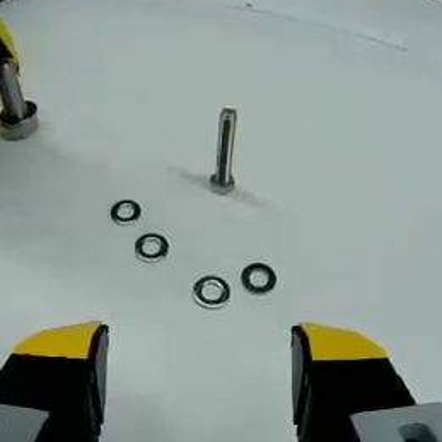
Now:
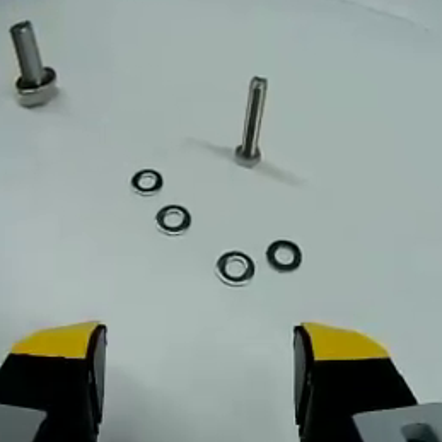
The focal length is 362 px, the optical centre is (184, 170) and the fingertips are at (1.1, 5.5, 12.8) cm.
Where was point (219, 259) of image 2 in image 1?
[196, 284]
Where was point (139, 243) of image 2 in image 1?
[118, 270]
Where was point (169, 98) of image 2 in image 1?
[147, 129]
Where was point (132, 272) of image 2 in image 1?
[113, 298]
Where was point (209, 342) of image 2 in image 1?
[190, 362]
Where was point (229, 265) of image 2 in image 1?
[205, 289]
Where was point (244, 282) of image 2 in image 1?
[220, 305]
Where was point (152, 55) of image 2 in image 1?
[130, 86]
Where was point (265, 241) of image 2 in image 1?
[240, 265]
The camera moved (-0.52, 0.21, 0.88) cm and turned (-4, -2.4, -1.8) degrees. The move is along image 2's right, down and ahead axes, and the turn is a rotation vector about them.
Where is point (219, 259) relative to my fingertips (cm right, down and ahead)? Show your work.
Match in image 1: (196, 284)
Lens distortion: too large to triangulate
Estimated depth ≈ 18.3 cm
Right of the camera = (x - centre x) * depth / focal length = (219 - 184) * 18.3 / 362 = 1.8 cm
Down from the camera = (y - centre y) * depth / focal length = (259 - 170) * 18.3 / 362 = 4.5 cm
From the fingertips = (right, down, depth) - fingertips = (1.8, 4.5, 18.3) - (1.1, 5.5, 12.8) = (0.7, -1.0, 5.5) cm
Would the fingertips close on that exact spot? no
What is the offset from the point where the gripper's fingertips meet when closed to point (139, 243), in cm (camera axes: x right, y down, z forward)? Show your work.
Match in image 1: (118, 270)
Lens distortion: small
With the camera's turn undone = (118, 270) rotated by (4, 2.4, 1.8) degrees = (132, 241)
Disparity in x = 132 - 139 = -7 px, too small to triangulate
Estimated depth ≈ 19.1 cm
Right of the camera = (x - centre x) * depth / focal length = (139 - 184) * 19.1 / 362 = -2.4 cm
Down from the camera = (y - centre y) * depth / focal length = (243 - 170) * 19.1 / 362 = 3.9 cm
From the fingertips = (right, down, depth) - fingertips = (-2.4, 3.9, 19.1) - (1.1, 5.5, 12.8) = (-3.5, -1.6, 6.3) cm
Would the fingertips close on that exact spot? no
